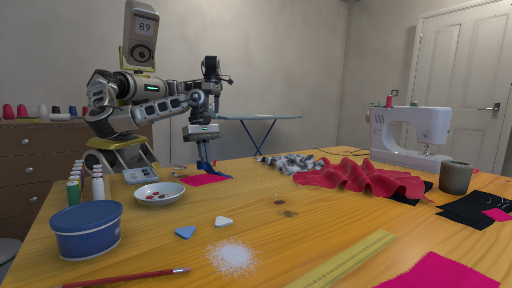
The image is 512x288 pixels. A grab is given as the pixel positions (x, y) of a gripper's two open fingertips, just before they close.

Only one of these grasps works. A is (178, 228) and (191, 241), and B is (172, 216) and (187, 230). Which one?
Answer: A

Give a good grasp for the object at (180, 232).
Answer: [[169, 235], [202, 231]]

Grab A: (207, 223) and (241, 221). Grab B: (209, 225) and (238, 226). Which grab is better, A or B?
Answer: A

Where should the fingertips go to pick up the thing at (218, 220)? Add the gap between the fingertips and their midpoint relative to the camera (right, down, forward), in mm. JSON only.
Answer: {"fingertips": [[209, 223], [239, 222]], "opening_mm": 60, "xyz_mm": [-65, 163, 472]}

